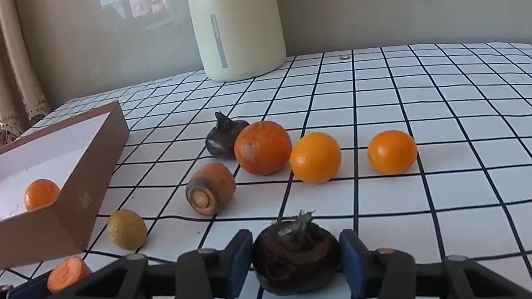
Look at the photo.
Which direction, left or right from the camera's perspective, does the orange at pixel (315, 160) travel if someone pushes it directly toward the cream thermos jug?
Answer:
left
If you're looking at the orange at pixel (315, 160) in the image and want to look at the cream thermos jug next, which way do you shift your gaze, left or right?
Answer:
left
